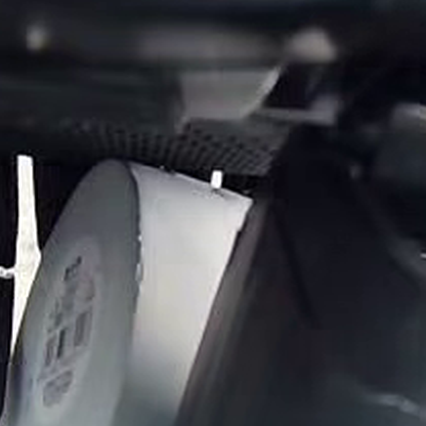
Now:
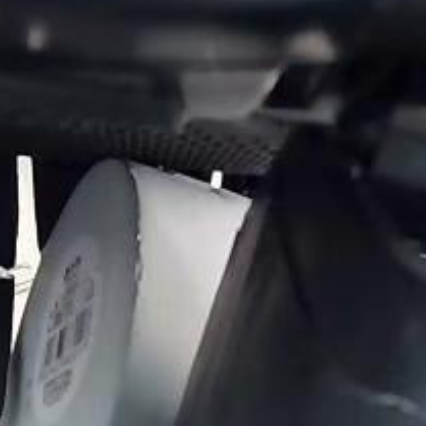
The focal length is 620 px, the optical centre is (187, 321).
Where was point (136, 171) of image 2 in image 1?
on the gripper
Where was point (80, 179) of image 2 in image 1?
on the gripper
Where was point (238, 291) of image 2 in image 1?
on the gripper
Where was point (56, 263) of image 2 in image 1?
on the gripper
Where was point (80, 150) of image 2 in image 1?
on the gripper
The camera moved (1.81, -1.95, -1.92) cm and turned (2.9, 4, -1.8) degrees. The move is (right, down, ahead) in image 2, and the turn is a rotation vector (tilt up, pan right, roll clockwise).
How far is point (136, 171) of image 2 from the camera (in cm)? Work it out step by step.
In image 1: it moves with the camera, so can't triangulate
Depth by eye ≈ 10.1 cm
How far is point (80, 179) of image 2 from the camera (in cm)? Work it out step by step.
In image 1: it moves with the camera, so can't triangulate
Depth by eye ≈ 12.0 cm
